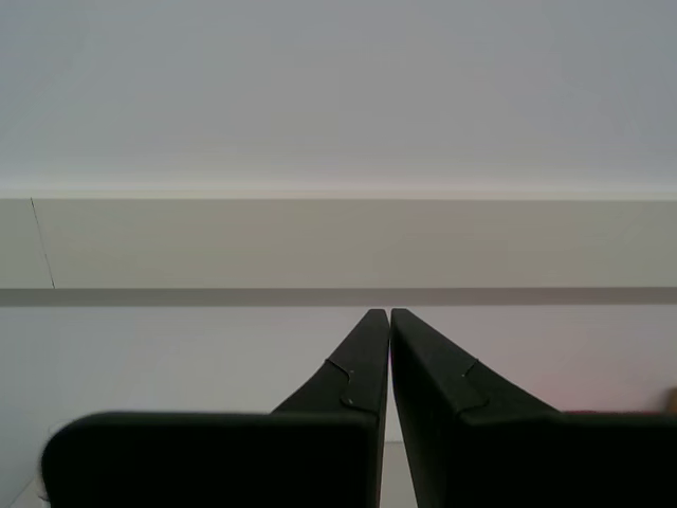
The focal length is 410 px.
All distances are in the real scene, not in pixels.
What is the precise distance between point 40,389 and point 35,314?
0.400 ft

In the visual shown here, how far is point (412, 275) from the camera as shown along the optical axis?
48.0 centimetres

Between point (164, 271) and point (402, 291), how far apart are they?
28.1 centimetres

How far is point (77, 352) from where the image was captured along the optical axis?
53.9cm

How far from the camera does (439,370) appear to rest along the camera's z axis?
0.229 feet

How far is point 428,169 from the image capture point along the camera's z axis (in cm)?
44.7

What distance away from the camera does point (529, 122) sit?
0.431m

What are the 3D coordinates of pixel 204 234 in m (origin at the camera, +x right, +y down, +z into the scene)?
(-0.157, -0.022, 0.449)

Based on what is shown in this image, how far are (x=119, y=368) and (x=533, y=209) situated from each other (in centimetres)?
55.9

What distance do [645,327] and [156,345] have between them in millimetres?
657

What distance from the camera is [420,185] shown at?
0.453 m

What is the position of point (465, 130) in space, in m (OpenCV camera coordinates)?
(0.123, -0.130, 0.432)

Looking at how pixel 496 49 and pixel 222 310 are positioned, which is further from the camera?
pixel 222 310

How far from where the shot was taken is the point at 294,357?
21.82 inches

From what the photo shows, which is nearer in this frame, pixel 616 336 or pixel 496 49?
pixel 496 49

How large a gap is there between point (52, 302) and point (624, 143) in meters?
0.690

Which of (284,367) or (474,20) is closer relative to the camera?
(474,20)

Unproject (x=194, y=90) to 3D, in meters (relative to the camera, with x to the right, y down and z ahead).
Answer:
(-0.153, -0.163, 0.406)

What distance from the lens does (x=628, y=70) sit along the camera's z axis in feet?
1.362

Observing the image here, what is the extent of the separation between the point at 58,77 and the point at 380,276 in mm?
383

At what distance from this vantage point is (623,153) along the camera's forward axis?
0.448 meters
